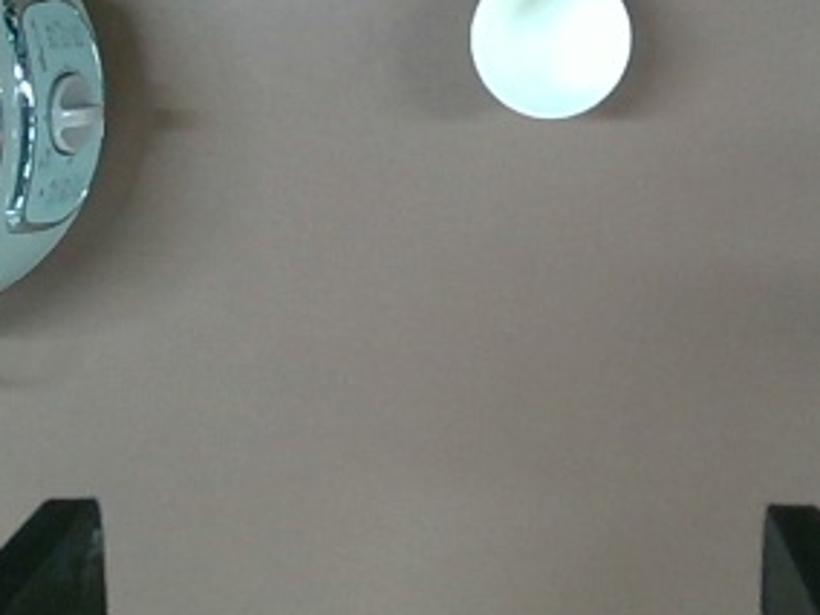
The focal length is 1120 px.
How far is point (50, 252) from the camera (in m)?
0.657
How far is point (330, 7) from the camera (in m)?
0.630
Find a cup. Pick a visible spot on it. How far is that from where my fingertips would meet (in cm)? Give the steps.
Where the fingertips would meet: pixel (432, 565), depth ≈ 16.4 cm
Cup: pixel (547, 36), depth ≈ 54.9 cm
Forward = object depth - fingertip depth = 54.9 - 16.4 = 38.5 cm
Right of the fingertips ≈ 3.2 cm
Down from the fingertips ≈ -11.4 cm
Total distance = sqrt(forward^2 + right^2 + down^2) = sqrt(38.5^2 + 3.2^2 + (-11.4)^2) = 40.3 cm
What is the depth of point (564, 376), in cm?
64.6
